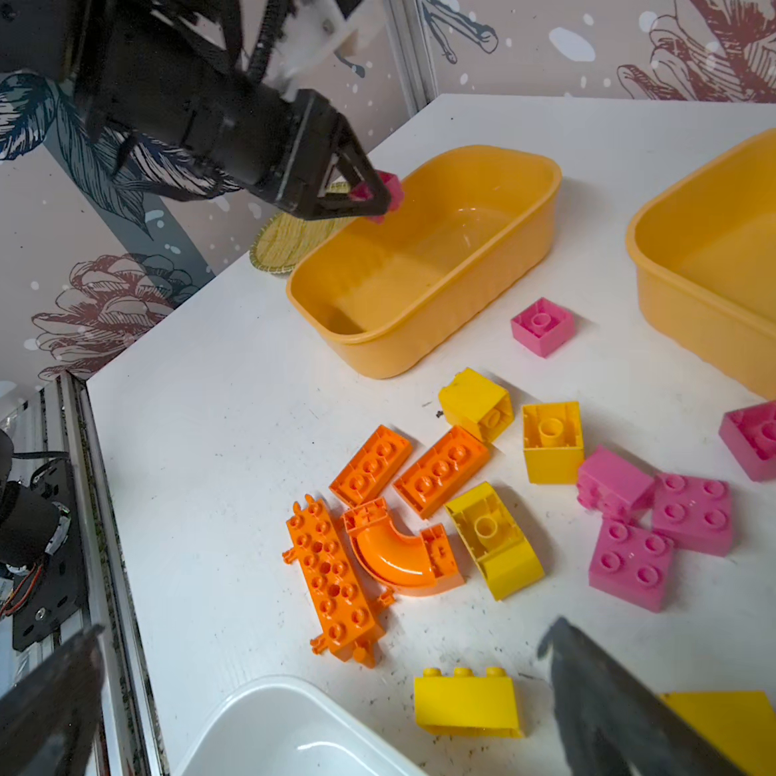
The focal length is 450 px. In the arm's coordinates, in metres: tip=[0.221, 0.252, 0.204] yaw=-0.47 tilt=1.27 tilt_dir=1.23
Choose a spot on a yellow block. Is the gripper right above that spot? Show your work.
Yellow block: pixel (465, 703)
Spot straight below the gripper: (478, 769)
Error right in the picture: about 0.004 m
Error up in the picture: about 0.020 m
Picture right, in the arm's axes = (cos(yaw), sin(yaw)) = (cos(-0.47), sin(-0.47)) = (0.892, -0.453)
Picture up, in the arm's axes = (-sin(yaw), cos(yaw)) = (0.453, 0.892)
Move = error right * picture right + error up * picture up = 0.004 * (0.892, -0.453) + 0.020 * (0.453, 0.892) = (0.013, 0.016) m
Target = tip + move = (0.221, 0.252) + (0.013, 0.016) = (0.234, 0.268) m
Distance to move = sqrt(0.013^2 + 0.016^2) = 0.021 m
Lined up (within 0.02 m)? 0.021 >= 0.02, so no
